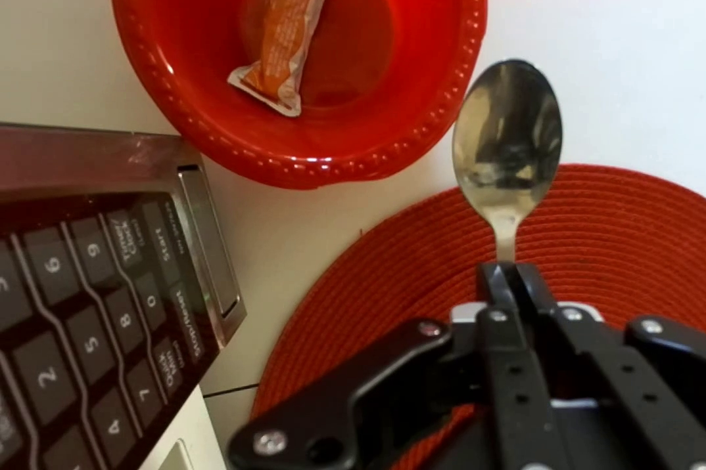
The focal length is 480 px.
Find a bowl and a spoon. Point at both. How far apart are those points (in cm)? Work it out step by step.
Bowl: pixel (407, 82), depth: about 23.5 cm
Spoon: pixel (507, 134), depth: about 16.5 cm
Gap across the image: about 5.4 cm
Depth gap = 23.5 - 16.5 = 7.0 cm
Total distance = sqrt(gap across the image^2 + depth gap^2) = sqrt(5.4^2 + 7.0^2) = 8.8 cm
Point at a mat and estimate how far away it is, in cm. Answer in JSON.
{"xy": [658, 260], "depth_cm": 28.6}
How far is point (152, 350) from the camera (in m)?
0.14
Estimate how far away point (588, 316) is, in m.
0.13
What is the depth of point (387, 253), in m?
0.27
